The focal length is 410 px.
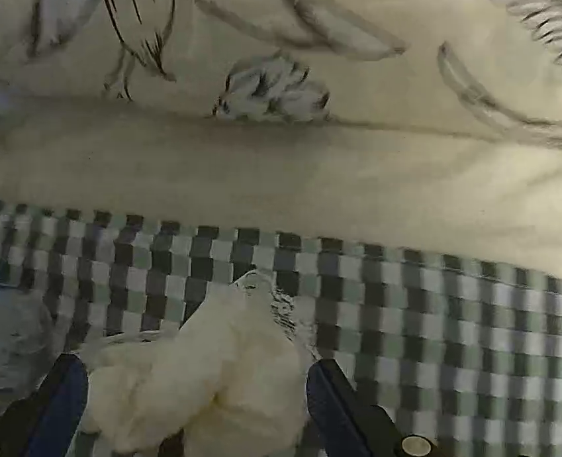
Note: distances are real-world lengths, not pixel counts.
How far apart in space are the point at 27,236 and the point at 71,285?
44 mm

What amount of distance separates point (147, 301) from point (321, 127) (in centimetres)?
12.3

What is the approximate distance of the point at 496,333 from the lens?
0.523 feet

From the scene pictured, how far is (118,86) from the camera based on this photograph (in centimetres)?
17.1

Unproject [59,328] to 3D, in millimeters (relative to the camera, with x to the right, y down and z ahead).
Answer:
(-103, 47, 167)

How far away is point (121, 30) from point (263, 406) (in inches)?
6.00

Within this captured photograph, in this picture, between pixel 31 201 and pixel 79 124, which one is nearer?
pixel 31 201

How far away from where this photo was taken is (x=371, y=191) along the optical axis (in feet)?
0.631

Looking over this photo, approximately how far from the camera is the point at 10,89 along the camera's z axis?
0.181 meters

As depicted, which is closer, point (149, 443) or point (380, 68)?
point (149, 443)

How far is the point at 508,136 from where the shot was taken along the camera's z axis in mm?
185

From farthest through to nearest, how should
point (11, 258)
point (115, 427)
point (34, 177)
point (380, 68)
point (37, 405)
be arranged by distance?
point (34, 177) → point (11, 258) → point (380, 68) → point (115, 427) → point (37, 405)

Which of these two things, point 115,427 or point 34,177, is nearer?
point 115,427

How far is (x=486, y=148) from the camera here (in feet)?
0.654

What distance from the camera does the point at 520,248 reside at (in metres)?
0.176

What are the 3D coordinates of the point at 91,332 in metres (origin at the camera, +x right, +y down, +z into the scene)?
(-0.084, 0.047, 0.165)

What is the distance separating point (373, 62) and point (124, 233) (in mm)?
137

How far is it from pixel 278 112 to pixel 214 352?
4.43 inches

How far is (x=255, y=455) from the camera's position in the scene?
0.421 ft

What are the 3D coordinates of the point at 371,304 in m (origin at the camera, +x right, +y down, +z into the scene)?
(0.039, 0.031, 0.166)

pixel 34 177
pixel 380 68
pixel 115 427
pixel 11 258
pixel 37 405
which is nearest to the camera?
pixel 37 405

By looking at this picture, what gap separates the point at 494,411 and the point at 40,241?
0.765ft

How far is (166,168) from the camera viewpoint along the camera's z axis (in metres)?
0.204
